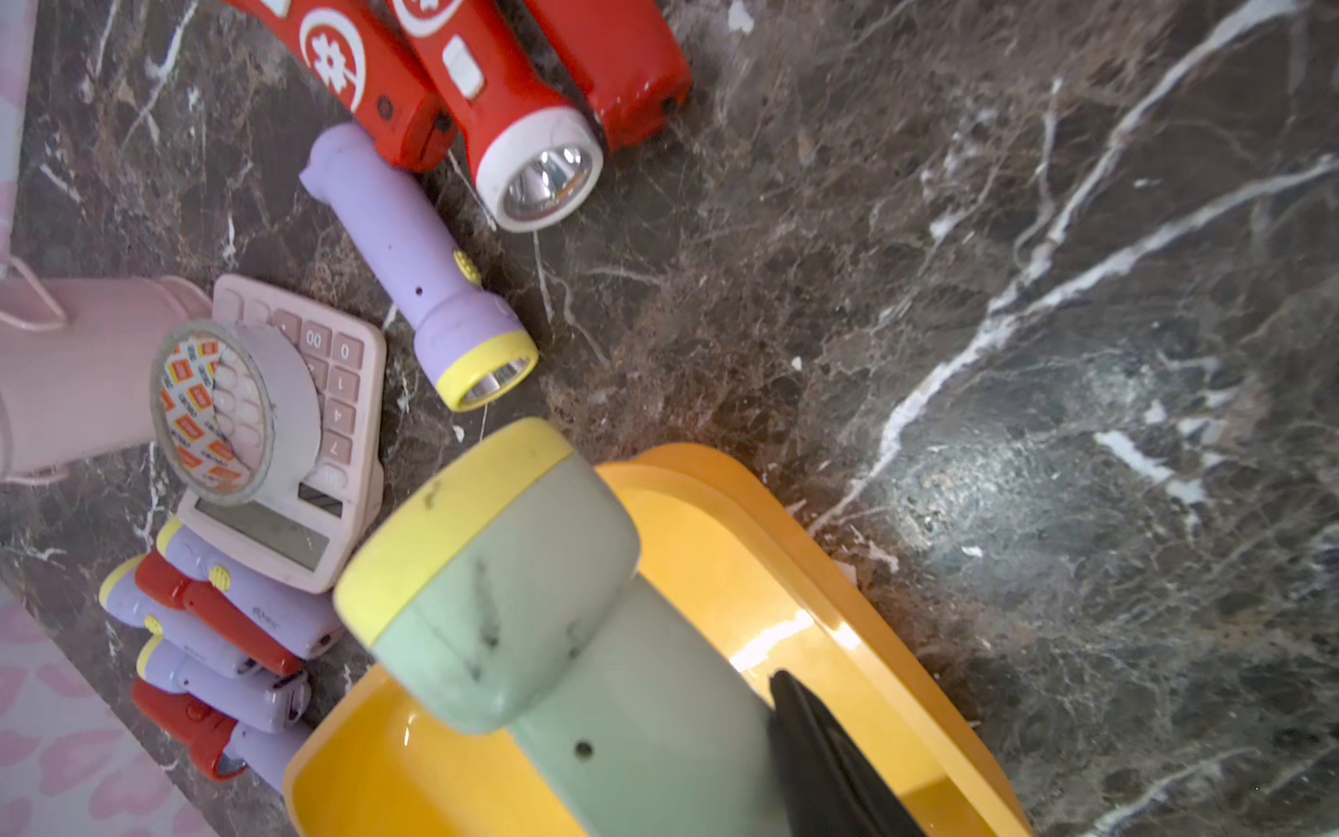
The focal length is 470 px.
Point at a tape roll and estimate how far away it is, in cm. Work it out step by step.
Pixel: (234, 408)
Edges: (235, 323), (235, 504)
Span in the image = 504 - 323 = 181 px
Real span: about 8.7 cm
Distance = focal length * real span / span in the image = 470 * 8.7 / 181 = 22.6 cm
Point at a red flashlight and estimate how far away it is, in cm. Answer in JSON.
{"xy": [537, 158], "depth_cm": 17.1}
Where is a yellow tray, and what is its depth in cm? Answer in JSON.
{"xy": [383, 774], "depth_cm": 27.8}
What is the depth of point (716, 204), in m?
0.20
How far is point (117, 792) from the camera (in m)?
0.46
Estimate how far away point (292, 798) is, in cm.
23.7
